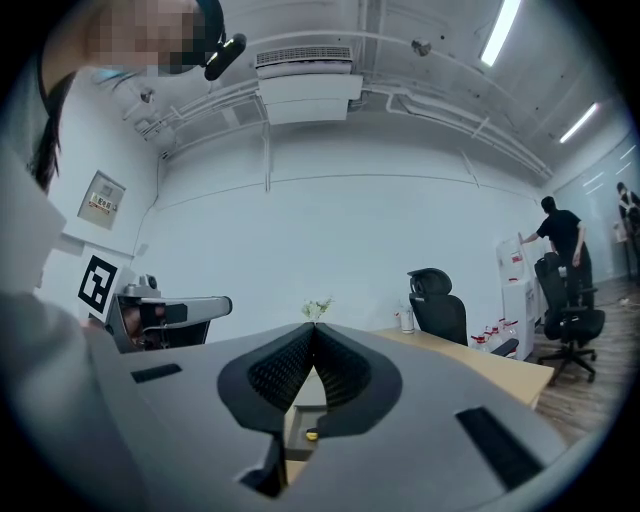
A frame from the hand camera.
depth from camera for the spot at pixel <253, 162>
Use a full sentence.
The spot at pixel <253, 162> appears at a camera distance of 1.45 m.
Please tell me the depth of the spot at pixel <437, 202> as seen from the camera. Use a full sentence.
The distance from the camera to the spot at pixel <437, 202> is 1.26 m.
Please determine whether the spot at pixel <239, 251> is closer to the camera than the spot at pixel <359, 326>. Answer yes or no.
no
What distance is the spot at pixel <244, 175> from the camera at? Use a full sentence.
The camera depth at the spot at pixel <244, 175> is 1.41 m.
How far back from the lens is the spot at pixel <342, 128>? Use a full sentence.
Relative to the camera, the spot at pixel <342, 128> sits at a depth of 1.57 m.
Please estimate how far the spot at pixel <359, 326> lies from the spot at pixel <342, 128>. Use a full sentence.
Taking depth into account, the spot at pixel <359, 326> and the spot at pixel <342, 128> are 2.16 m apart.
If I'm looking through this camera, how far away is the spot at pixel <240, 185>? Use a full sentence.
In this image, the depth of the spot at pixel <240, 185> is roughly 1.38 m.
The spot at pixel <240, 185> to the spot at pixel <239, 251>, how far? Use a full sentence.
The distance separating the spot at pixel <240, 185> and the spot at pixel <239, 251> is roughly 0.71 m.
